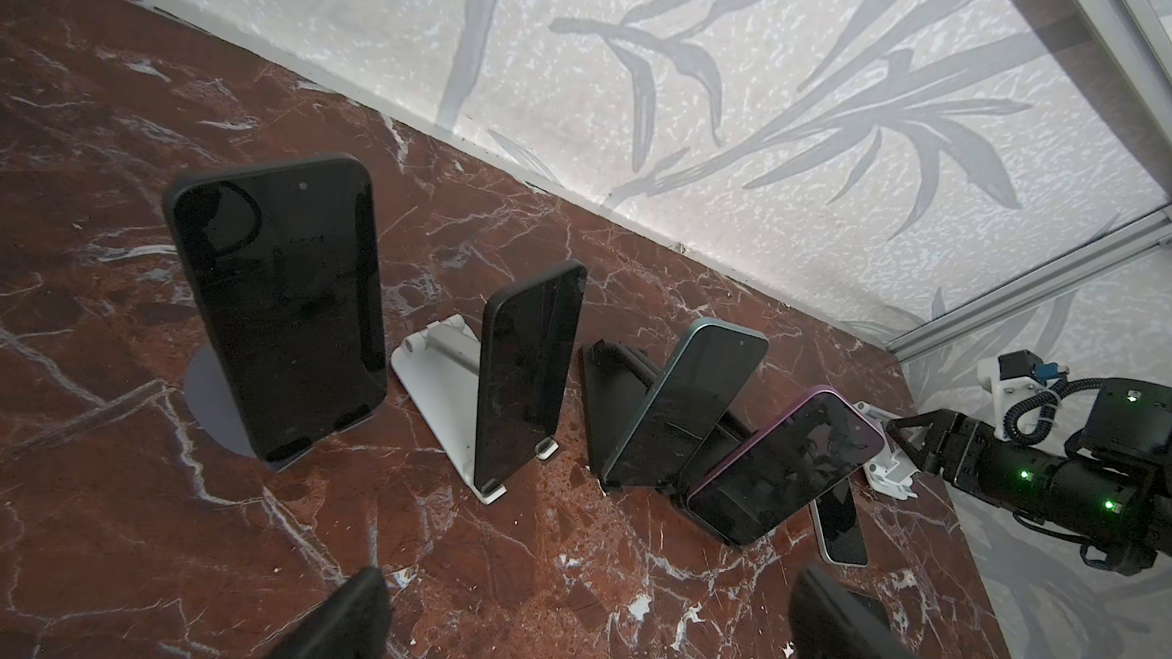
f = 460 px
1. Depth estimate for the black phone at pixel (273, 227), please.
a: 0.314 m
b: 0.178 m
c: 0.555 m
b
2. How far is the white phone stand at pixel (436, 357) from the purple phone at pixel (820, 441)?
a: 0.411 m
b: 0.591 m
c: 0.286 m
c
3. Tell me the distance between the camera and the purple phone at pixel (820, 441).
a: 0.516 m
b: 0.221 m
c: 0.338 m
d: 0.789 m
c
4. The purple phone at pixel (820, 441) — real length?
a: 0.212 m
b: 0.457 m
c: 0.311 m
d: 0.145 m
d
